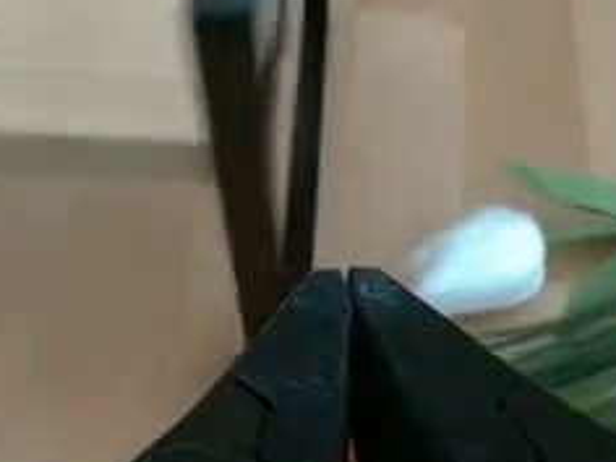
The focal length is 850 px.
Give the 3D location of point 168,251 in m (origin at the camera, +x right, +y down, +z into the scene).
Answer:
(-0.051, 0.007, 0.305)

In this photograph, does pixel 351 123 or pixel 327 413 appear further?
pixel 351 123

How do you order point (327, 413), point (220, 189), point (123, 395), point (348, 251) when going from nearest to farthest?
point (327, 413), point (220, 189), point (123, 395), point (348, 251)

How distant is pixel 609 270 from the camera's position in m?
0.30

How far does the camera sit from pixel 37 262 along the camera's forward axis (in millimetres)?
301

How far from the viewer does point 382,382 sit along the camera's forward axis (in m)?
0.08

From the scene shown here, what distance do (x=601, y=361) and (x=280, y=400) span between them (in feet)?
0.75

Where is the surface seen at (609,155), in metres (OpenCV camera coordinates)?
(0.115, -0.030, 0.331)

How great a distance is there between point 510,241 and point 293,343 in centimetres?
20.4

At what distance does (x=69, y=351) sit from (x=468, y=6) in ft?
0.75

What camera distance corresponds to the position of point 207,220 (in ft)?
1.02

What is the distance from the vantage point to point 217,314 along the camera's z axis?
0.954 feet

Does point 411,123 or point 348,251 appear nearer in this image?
point 348,251

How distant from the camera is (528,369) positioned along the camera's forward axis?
0.896 feet

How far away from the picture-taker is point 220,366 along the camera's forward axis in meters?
0.28

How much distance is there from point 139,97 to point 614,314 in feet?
0.65

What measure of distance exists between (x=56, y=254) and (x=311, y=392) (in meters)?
0.25

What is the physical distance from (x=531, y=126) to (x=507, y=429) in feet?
0.94

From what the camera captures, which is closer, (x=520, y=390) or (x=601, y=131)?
(x=520, y=390)

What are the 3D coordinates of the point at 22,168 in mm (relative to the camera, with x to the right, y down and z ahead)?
(-51, -11, 147)

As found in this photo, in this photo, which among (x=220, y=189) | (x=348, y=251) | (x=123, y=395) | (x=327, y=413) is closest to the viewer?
(x=327, y=413)

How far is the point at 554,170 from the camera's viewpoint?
30.7cm

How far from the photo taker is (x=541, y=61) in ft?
1.18
